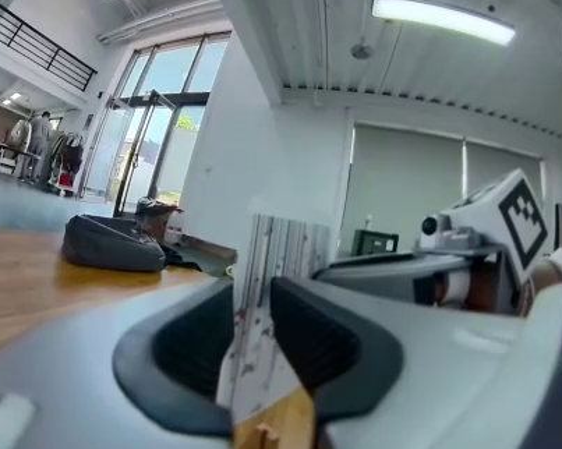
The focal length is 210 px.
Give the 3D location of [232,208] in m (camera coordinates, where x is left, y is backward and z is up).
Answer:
(0.676, -2.887, 0.211)

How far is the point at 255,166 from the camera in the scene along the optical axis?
9.332 ft

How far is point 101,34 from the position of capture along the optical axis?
2.90 m

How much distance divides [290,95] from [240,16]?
155.1cm

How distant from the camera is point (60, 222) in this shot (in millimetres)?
2275

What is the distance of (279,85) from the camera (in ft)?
8.19

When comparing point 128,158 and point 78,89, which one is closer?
point 128,158

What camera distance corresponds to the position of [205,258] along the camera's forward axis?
2.64 metres

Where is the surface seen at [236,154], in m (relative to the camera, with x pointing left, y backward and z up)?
(0.639, -2.877, 1.012)

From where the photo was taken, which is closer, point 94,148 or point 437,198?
point 437,198

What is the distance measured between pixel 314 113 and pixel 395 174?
1.42m

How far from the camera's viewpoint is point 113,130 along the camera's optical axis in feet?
11.30

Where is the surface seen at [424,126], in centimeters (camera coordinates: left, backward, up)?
(-203.8, -247.2, 123.7)

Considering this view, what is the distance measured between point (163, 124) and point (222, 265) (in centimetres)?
289.6

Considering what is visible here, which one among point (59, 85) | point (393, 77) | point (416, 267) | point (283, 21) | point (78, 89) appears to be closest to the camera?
point (416, 267)

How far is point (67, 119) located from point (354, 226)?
7403 mm

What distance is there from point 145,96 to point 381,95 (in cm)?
456.3

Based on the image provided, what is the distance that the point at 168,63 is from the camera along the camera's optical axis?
342.1cm

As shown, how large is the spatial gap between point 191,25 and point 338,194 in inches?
175.96

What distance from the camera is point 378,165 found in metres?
2.76

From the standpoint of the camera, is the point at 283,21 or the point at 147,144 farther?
the point at 147,144

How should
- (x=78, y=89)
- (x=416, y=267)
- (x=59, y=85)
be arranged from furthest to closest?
(x=78, y=89) → (x=59, y=85) → (x=416, y=267)

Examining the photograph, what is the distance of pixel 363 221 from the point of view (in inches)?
110.32
